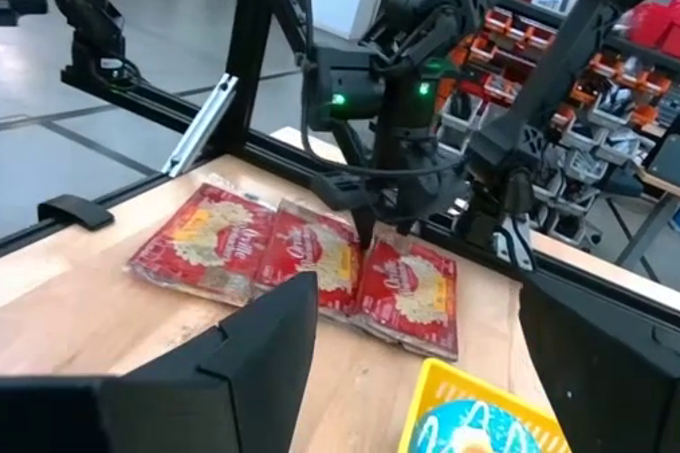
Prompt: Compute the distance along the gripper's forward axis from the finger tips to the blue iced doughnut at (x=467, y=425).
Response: 4.2 inches.

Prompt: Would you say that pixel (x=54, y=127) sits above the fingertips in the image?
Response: Yes.

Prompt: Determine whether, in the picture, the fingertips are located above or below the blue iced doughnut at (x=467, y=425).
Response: Above.

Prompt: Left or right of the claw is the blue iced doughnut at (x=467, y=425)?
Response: Right.

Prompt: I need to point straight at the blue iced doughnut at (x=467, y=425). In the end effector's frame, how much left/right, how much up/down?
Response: 1.8 inches right; 6.3 inches down.

